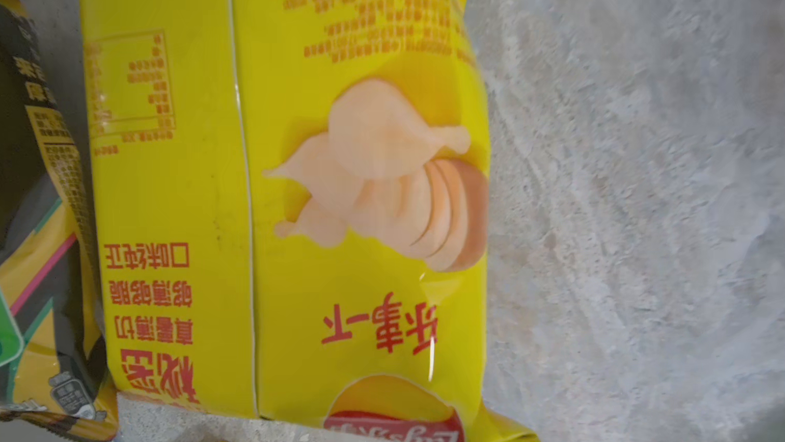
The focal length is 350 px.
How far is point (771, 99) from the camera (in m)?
0.130
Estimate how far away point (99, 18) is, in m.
0.100
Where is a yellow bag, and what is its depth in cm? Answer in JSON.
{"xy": [287, 91], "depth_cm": 8.9}
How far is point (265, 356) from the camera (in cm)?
10.0
